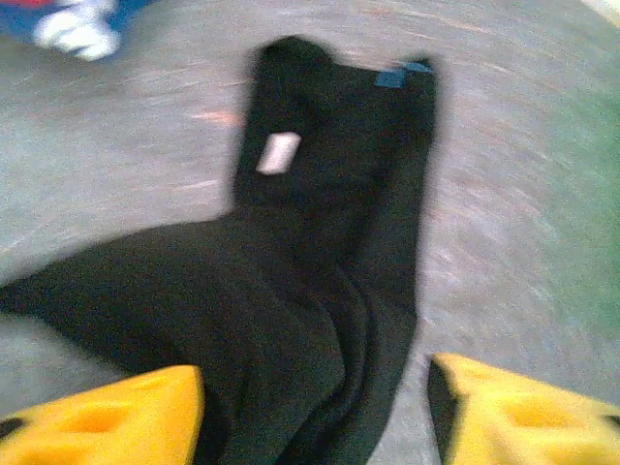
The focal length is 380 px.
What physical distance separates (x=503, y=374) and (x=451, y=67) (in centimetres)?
36.8

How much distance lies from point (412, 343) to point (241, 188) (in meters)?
0.190

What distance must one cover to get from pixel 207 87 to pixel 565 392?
0.273m

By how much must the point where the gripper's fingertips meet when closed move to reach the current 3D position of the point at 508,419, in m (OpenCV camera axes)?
(0.032, -0.004, -0.031)

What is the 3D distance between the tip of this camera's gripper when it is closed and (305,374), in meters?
0.128

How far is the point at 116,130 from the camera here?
0.250 m

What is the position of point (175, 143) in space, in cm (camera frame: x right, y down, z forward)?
(-9.0, -6.2, 26.4)

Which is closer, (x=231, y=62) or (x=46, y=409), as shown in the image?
(x=46, y=409)

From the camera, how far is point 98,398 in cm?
7.2

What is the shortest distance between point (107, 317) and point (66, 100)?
0.144 metres

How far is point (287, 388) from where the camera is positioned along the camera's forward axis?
0.206m

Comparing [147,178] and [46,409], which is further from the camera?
[147,178]

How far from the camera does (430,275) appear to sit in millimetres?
346

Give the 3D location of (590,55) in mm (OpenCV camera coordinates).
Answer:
(354, -221, 469)

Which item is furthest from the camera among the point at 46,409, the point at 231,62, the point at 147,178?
the point at 231,62

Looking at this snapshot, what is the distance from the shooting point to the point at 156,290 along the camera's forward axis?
7.86 inches

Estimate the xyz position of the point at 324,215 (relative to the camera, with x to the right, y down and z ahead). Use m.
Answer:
(0.014, -0.013, 0.282)

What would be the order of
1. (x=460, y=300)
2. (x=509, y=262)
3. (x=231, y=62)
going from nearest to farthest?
(x=231, y=62) < (x=460, y=300) < (x=509, y=262)

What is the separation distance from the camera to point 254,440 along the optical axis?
19.0 cm

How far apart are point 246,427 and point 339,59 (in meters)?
0.284

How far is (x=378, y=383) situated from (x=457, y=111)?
10.57 inches

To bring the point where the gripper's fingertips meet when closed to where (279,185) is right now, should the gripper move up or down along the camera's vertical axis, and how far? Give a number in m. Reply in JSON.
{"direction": "up", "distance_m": 0.070}

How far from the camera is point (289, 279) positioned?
0.813 feet

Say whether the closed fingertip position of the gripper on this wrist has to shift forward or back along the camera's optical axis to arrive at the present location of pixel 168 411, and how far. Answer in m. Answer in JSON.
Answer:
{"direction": "back", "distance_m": 0.017}

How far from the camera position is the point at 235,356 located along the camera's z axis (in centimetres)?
19.8

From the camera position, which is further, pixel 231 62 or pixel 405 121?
pixel 405 121

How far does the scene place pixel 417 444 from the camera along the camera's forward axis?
12.96 inches
